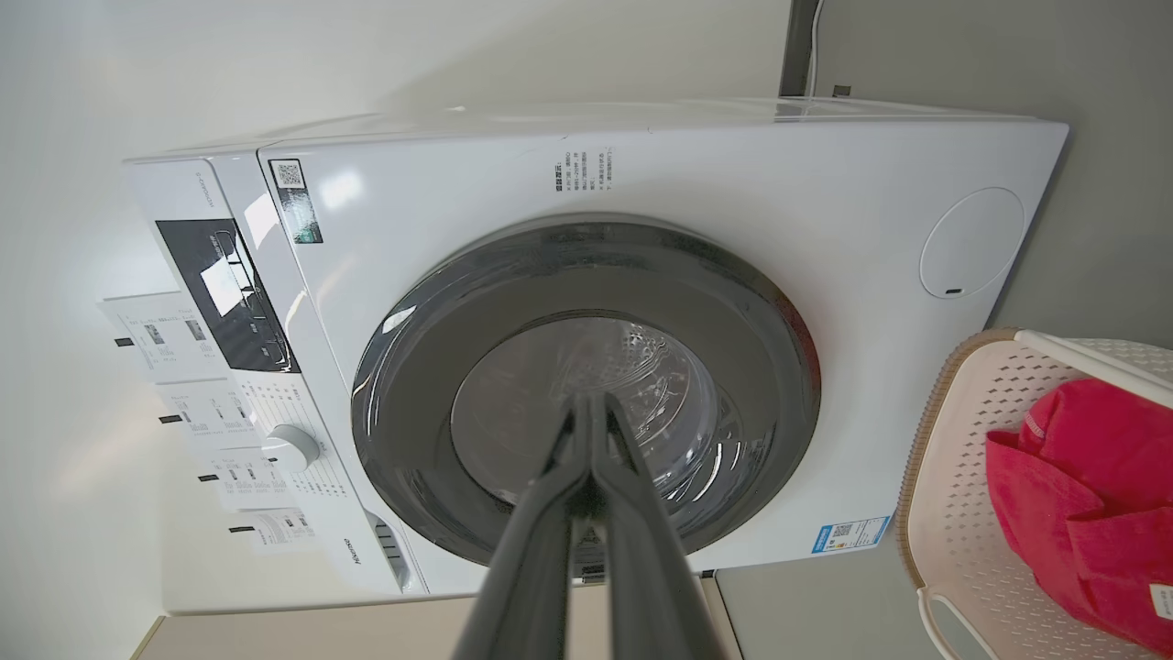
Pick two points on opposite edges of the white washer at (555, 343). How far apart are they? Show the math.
True size ≈ 75.0 cm
Endpoints: (232, 367), (989, 312)
Apparent size = √((989 - 232)² + (367 - 312)²) = 759 px
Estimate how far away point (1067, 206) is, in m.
0.381
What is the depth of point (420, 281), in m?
0.356
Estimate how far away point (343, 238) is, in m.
0.363
